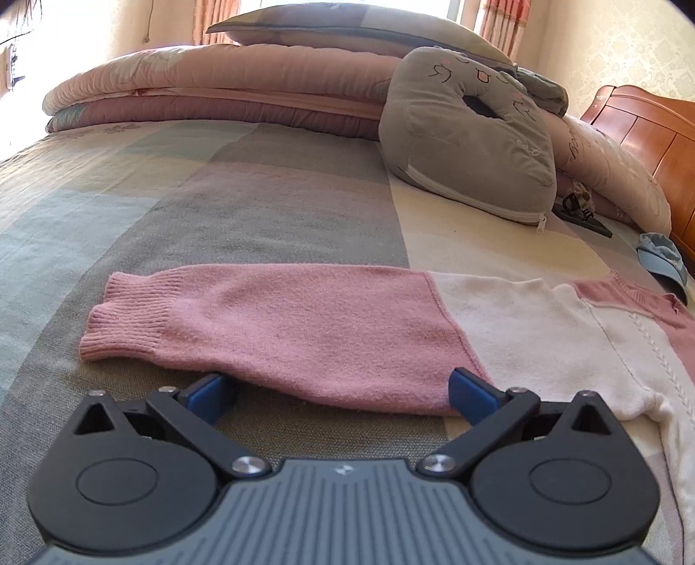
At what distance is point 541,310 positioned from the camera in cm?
23.6

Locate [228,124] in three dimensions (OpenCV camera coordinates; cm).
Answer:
(-23.0, -33.4, 55.1)

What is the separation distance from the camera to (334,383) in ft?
0.474

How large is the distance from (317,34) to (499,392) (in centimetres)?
74.0

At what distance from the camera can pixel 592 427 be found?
6.9cm

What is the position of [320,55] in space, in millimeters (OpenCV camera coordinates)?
(-45, -456, 499)

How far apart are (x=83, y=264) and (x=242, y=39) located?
2.180 feet

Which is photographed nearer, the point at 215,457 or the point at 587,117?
the point at 215,457

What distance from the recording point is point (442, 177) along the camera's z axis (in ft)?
1.279

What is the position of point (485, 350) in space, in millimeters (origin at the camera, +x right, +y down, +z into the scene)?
(90, 36, 190)

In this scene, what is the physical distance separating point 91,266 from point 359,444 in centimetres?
21.8

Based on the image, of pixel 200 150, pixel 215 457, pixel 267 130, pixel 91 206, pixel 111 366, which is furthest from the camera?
pixel 267 130

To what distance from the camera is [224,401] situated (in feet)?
0.394

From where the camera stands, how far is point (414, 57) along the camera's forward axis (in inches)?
16.86

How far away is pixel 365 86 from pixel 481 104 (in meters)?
0.215

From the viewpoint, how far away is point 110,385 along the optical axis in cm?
12.5

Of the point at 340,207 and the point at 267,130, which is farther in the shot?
the point at 267,130

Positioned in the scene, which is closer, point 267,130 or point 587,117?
point 267,130

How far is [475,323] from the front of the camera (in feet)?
0.686

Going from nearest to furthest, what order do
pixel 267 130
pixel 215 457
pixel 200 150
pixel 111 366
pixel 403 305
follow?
pixel 215 457
pixel 111 366
pixel 403 305
pixel 200 150
pixel 267 130

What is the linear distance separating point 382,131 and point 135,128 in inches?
20.27

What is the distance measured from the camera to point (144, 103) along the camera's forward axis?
547 millimetres

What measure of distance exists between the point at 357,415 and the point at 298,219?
0.192 m
